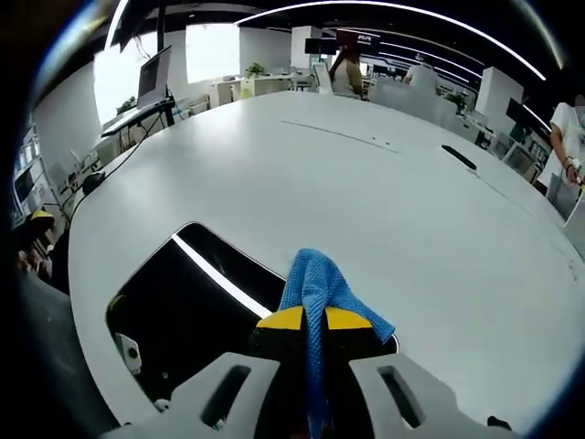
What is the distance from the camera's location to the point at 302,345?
2.83 inches

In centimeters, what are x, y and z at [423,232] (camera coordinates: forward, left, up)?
(18.8, -13.8, -1.3)

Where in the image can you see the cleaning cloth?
(322, 291)

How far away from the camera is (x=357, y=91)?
65.74 inches

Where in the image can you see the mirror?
[193, 305]

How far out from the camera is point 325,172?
0.870 ft

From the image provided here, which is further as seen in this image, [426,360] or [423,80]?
[423,80]

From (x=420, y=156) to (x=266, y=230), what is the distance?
1.175 feet

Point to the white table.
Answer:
(366, 201)

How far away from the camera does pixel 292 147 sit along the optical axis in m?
0.323

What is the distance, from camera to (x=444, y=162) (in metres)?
0.341

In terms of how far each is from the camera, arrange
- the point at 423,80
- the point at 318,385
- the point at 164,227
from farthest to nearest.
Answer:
1. the point at 423,80
2. the point at 164,227
3. the point at 318,385

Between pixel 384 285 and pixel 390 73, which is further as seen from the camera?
pixel 390 73

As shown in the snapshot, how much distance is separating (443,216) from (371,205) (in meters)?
0.110

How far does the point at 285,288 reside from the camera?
129mm

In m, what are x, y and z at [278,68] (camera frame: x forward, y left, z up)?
(4.066, 0.661, 4.252)

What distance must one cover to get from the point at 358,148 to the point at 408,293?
279 mm

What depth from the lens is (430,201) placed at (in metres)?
0.228

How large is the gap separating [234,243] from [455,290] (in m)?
0.221

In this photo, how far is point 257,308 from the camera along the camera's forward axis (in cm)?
12.7
